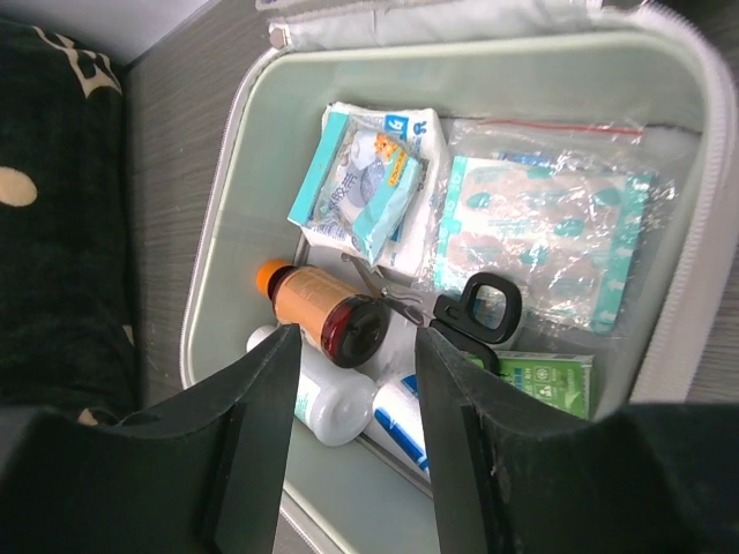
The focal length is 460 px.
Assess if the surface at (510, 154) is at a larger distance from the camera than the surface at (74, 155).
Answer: No
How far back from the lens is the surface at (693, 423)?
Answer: 3.4 cm
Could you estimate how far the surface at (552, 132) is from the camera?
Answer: 21.0 cm
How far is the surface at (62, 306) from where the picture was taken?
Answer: 49.0 cm
